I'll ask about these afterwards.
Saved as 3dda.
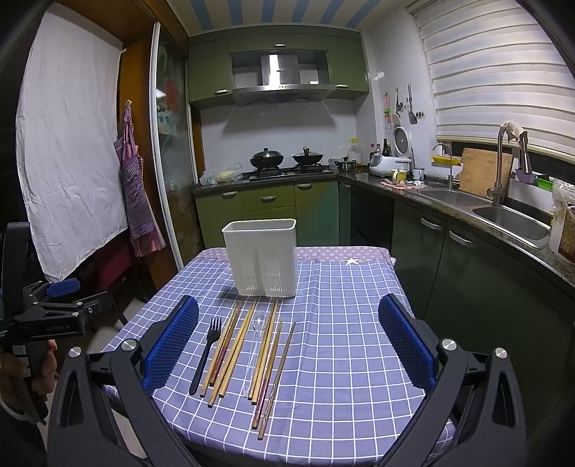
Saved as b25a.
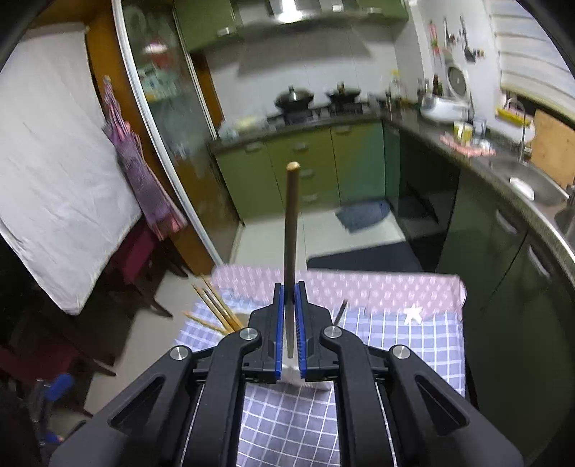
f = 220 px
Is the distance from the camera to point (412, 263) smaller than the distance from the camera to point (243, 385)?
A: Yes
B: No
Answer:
B
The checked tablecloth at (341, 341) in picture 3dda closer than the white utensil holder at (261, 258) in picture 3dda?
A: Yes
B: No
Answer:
A
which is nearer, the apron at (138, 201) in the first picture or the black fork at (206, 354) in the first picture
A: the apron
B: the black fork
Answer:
B
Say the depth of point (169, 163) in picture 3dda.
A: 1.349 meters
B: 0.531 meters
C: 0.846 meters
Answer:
A
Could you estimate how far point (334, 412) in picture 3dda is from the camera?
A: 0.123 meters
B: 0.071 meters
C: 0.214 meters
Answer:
C
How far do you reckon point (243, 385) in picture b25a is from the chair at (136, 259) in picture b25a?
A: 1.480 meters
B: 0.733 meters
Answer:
A
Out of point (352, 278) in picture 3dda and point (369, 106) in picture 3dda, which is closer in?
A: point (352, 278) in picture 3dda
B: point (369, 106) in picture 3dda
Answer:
A
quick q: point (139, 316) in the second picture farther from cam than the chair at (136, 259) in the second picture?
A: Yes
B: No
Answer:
A
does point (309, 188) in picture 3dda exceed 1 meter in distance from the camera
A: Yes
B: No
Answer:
A
